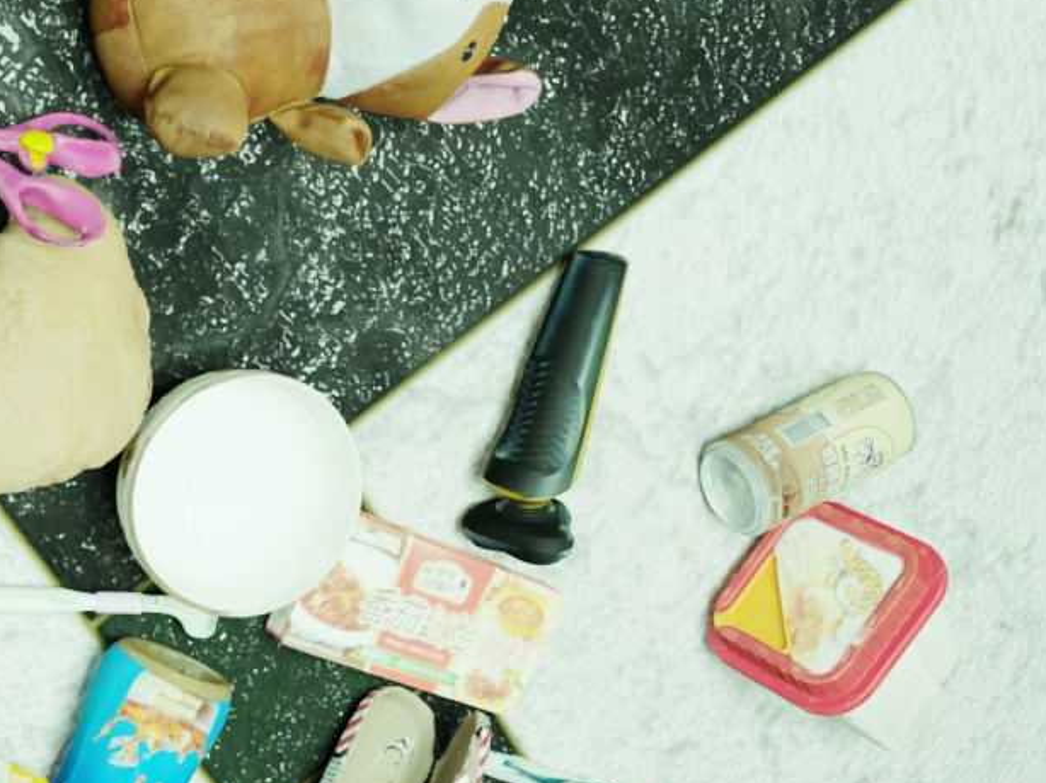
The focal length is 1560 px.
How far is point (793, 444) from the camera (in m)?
0.860
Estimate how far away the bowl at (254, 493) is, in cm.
72.5
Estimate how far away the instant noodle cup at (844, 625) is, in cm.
92.0
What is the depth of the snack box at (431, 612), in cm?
81.8
